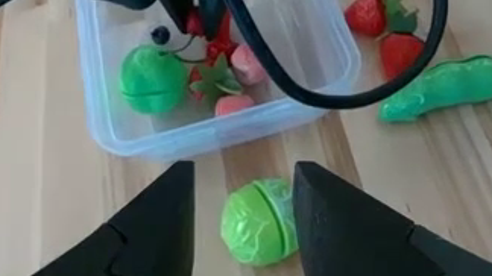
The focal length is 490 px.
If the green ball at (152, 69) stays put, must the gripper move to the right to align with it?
no
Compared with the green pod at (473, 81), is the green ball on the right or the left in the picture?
left
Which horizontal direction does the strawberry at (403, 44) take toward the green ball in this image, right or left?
left
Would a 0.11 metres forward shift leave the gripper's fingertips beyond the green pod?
no
